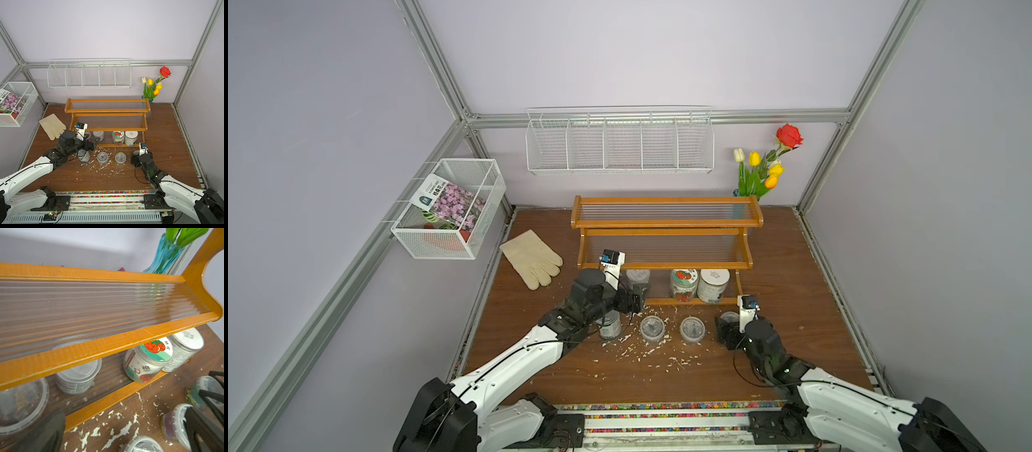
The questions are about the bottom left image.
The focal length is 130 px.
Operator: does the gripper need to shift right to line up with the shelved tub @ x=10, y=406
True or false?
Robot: False
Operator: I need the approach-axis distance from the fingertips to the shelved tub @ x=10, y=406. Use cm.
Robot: 3.8 cm
